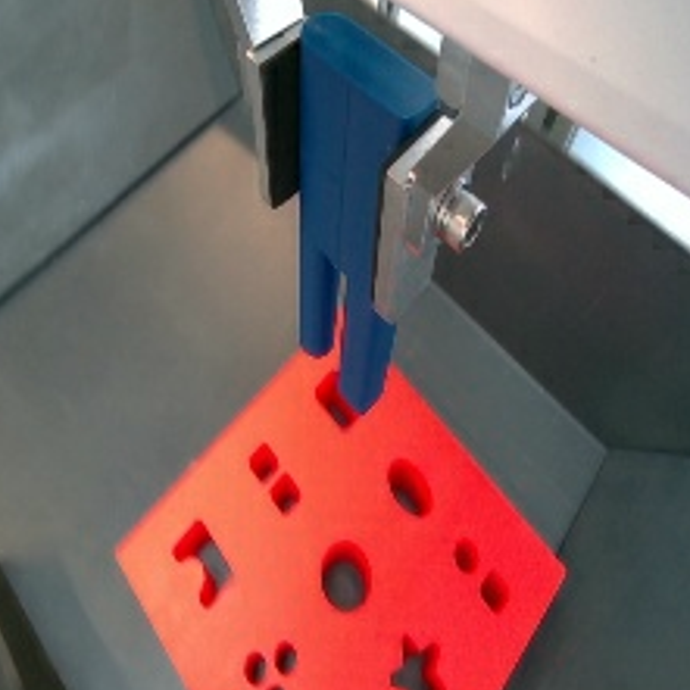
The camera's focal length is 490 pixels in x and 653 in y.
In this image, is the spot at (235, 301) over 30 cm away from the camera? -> yep
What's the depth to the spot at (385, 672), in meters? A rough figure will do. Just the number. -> 0.33
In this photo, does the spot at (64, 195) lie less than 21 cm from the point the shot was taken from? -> nope
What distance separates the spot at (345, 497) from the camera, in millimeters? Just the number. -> 366
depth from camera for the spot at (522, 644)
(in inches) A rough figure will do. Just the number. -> 13
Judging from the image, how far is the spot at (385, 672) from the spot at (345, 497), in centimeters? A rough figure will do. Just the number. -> 9
